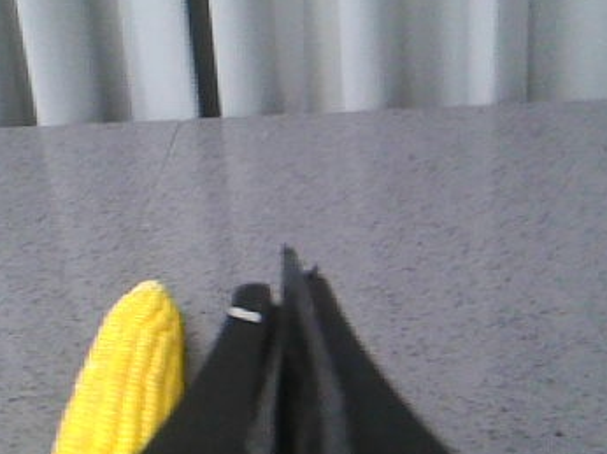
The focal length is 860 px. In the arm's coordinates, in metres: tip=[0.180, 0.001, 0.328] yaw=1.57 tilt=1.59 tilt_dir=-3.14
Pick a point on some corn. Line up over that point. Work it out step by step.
Corn: at (120, 402)
Spot straight below the gripper: below the image
Gap right in the image ≈ -0.088 m
Gap up in the image ≈ 0.207 m
Image right, in the arm's axes = (cos(yaw), sin(yaw)) = (cos(1.57), sin(1.57)) = (0.001, 1.000)
Image up, in the arm's axes = (-sin(yaw), cos(yaw)) = (-1.000, 0.001)
Move = gap right × image right + gap up × image up = -0.088 × (0.001, 1.000) + 0.207 × (-1.000, 0.001) = (-0.207, -0.088) m
New position = tip + move = (0.180, 0.001) + (-0.207, -0.088) = (-0.027, -0.087) m
Distance to move = √((-0.207)² + (-0.088)²) = 0.225 m
Lined up before the move (within 0.02 m)? 0.225 ≥ 0.02, so no
